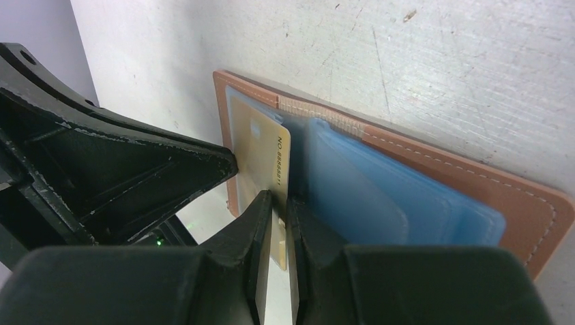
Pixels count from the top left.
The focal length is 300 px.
Prompt: From where the camera sits, does point (128, 73) lie nearer than point (444, 217)? Format: JSON
Response: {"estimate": false}

Prompt: Find the distance between point (333, 58) and the camera. Give it in millimeters. Format: JSON
Response: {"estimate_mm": 109}

Prompt: In this photo, does point (58, 94) lie less than 200mm from the point the shot was taken from? Format: JSON
Response: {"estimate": true}

